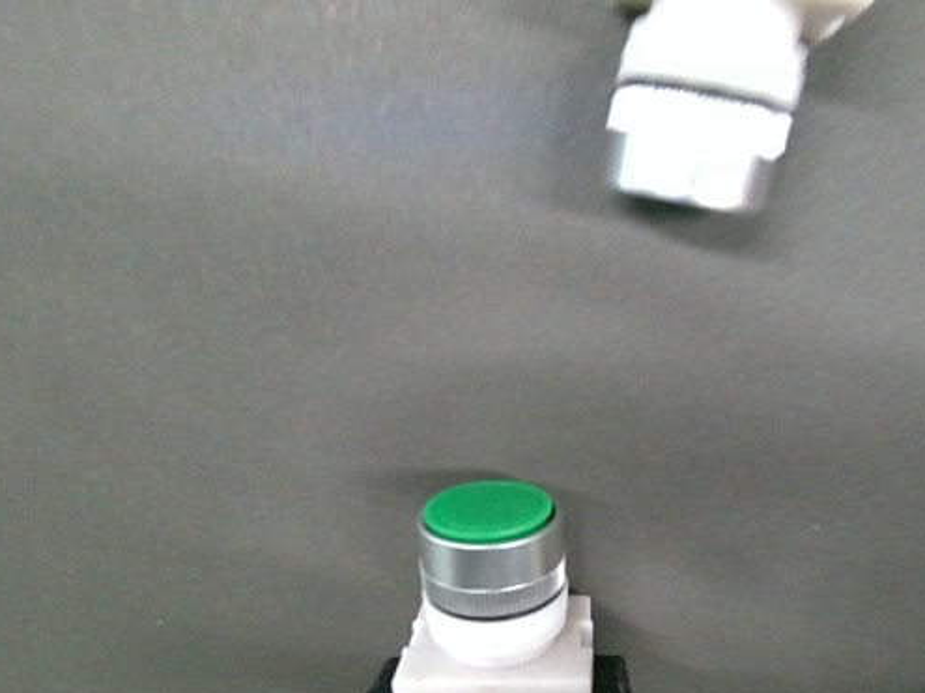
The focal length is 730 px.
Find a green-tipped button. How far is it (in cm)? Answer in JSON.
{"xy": [484, 512], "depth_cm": 13.7}
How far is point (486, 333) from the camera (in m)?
0.144
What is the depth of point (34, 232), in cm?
14.3
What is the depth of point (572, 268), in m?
0.139
